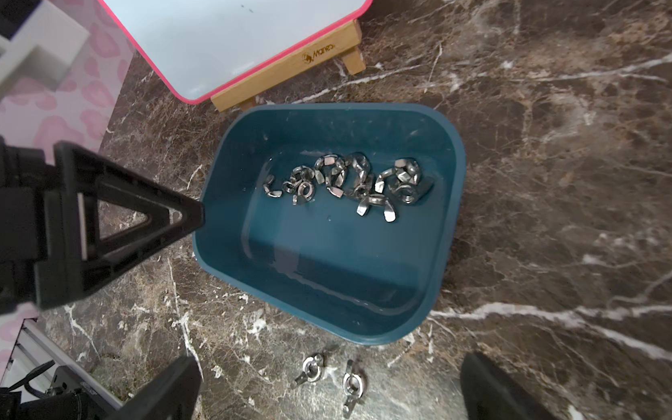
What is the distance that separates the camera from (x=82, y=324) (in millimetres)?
434

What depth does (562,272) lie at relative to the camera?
19.6 centimetres

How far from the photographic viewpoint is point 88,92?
0.60 metres

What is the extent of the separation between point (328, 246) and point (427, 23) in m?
0.25

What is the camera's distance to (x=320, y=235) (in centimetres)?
28.2

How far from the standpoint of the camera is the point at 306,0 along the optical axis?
269 mm

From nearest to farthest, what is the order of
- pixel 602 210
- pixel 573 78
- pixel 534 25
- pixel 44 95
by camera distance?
1. pixel 602 210
2. pixel 573 78
3. pixel 534 25
4. pixel 44 95

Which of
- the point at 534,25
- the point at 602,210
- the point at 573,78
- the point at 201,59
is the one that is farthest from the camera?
the point at 201,59

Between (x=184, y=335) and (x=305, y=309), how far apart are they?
0.23m

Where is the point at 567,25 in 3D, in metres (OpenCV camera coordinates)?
(0.194, -0.144, 0.240)

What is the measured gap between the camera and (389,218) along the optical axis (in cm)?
25.1

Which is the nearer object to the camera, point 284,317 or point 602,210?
point 602,210

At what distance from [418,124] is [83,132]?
2.454 ft

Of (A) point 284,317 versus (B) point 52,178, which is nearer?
(B) point 52,178

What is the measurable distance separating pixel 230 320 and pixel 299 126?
21.8 centimetres

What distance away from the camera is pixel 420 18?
305mm

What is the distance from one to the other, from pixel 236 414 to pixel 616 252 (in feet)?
1.14

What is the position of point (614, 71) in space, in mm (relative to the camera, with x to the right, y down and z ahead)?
(211, -98, 217)

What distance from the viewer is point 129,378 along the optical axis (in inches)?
13.86

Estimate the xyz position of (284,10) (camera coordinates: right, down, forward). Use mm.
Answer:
(-52, -188, 278)

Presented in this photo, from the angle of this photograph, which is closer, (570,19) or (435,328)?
(435,328)

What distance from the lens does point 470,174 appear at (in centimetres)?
24.0

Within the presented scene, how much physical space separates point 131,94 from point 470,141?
2.235ft
